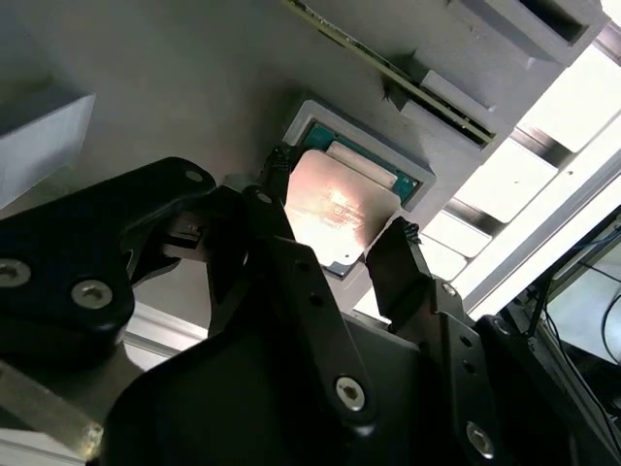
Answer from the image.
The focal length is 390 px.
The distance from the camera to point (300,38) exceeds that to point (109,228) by 5.2cm.
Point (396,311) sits 12.6cm from the camera.
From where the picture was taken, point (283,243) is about 9.3cm away.
